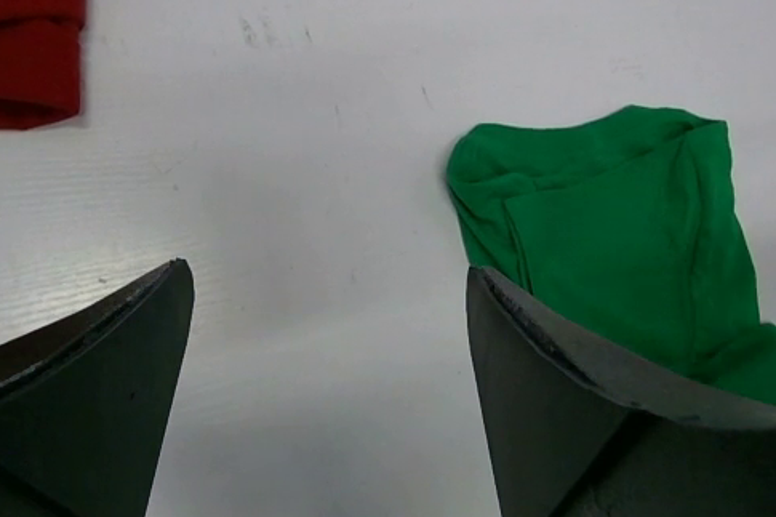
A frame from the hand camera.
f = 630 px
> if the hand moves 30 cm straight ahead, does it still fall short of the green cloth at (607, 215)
no
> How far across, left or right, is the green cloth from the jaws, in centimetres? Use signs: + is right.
17.7
